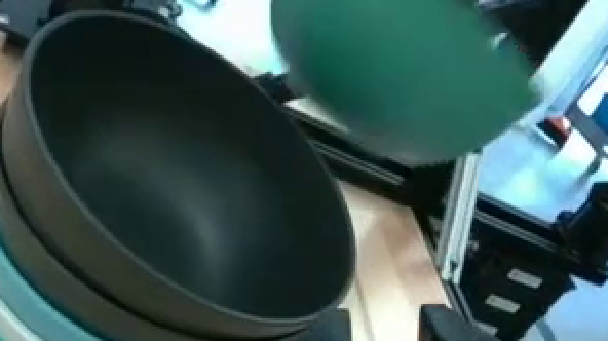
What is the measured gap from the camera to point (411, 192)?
27.15 inches

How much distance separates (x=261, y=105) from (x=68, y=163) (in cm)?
9.1

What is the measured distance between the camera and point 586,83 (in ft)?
16.52

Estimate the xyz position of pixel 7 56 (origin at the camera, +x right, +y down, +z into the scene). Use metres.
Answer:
(-0.235, -0.089, 0.539)

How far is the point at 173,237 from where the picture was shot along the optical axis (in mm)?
305

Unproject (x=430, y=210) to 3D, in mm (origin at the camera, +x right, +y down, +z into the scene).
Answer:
(131, 42, 684)

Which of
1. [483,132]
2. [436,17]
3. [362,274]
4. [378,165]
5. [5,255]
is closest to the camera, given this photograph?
[5,255]

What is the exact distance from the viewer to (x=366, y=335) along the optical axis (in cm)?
47.2

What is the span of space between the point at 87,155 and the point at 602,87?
5248mm

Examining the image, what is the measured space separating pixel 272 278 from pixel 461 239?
1.238 feet

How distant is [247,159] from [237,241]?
0.131 ft

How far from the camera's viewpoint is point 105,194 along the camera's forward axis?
289 mm

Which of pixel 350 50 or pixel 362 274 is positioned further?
pixel 362 274

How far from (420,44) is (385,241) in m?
0.35

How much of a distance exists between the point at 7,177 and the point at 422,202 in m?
0.52

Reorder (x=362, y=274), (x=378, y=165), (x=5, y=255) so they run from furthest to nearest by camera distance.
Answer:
(x=378, y=165) > (x=362, y=274) > (x=5, y=255)

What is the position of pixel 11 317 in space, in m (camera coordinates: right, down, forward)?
(-0.094, 0.048, 0.213)

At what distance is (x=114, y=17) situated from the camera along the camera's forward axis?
10.93 inches

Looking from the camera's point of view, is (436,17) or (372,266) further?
(372,266)

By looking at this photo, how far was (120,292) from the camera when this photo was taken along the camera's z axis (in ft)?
0.65

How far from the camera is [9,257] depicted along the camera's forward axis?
21.1 centimetres

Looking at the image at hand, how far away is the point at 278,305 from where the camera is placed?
0.927 ft

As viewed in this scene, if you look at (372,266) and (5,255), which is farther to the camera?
(372,266)
